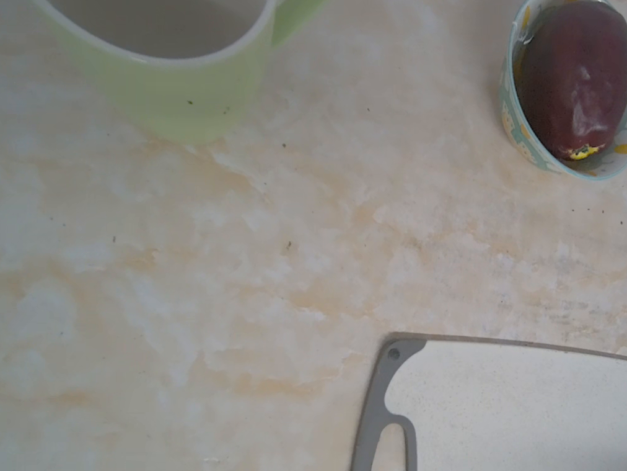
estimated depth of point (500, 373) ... 11 inches
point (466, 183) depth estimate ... 11 inches
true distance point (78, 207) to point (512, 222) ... 10 inches
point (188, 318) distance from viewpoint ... 10 inches
